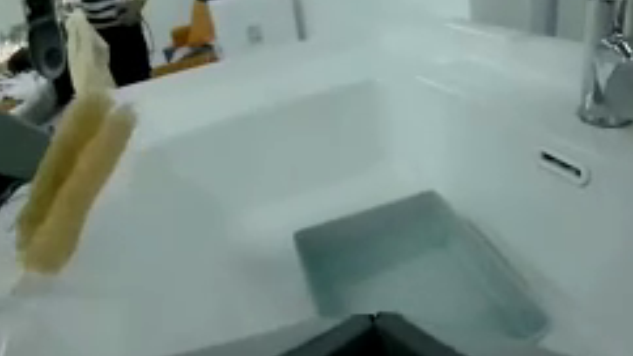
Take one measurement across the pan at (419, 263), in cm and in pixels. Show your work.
Physical span ≈ 21.0 cm
Edge pixels: (295, 247), (519, 272)
Apparent span = √((519 − 295)² + (272 − 247)²) = 225 px
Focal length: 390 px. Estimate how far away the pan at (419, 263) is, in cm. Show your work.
Depth = focal length × physical span / apparent span = 390 × 21.0 / 225 = 36.4 cm
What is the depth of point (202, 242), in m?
0.43
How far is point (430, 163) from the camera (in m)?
0.47
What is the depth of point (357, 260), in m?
0.39
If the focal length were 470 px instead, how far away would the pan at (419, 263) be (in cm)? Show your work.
Depth = focal length × physical span / apparent span = 470 × 21.0 / 225 = 43.9 cm
